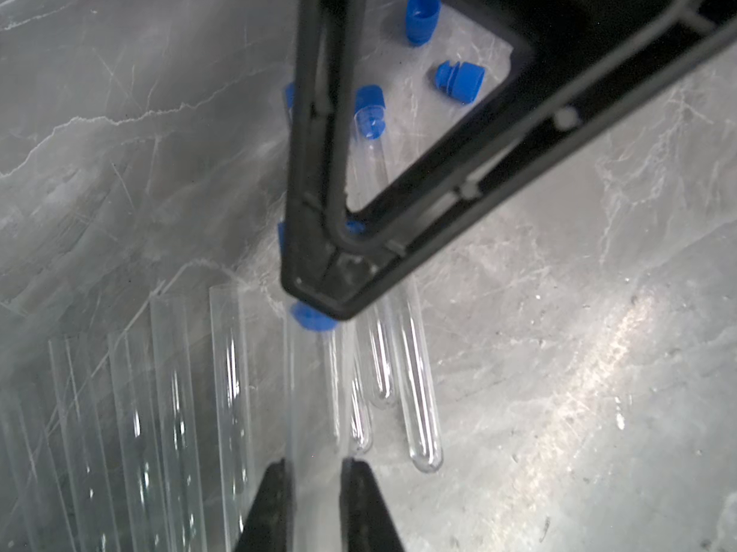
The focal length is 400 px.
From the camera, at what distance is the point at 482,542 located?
0.570 ft

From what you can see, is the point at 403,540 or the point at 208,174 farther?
the point at 208,174

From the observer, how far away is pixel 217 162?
0.196 m

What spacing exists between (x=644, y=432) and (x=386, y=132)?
0.533ft

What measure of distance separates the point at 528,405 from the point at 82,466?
0.201 m

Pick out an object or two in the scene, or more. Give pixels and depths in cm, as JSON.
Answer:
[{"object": "stoppered tubes", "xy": [378, 365], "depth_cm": 18.2}, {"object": "opened tubes", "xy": [229, 365], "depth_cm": 18.4}]

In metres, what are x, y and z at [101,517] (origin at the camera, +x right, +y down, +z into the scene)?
(-0.121, 0.101, 0.176)

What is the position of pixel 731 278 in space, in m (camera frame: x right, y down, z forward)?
(0.151, 0.000, 0.184)

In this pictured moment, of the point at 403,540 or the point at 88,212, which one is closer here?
the point at 403,540

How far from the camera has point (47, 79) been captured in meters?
0.205

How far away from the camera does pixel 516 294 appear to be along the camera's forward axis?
0.185 m

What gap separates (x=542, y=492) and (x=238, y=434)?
12.9cm

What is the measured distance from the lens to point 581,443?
178 mm

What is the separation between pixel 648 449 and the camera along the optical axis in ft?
0.581

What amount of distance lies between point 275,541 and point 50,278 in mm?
193

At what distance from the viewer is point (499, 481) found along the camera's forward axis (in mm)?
176

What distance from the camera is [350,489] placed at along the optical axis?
8.9 cm
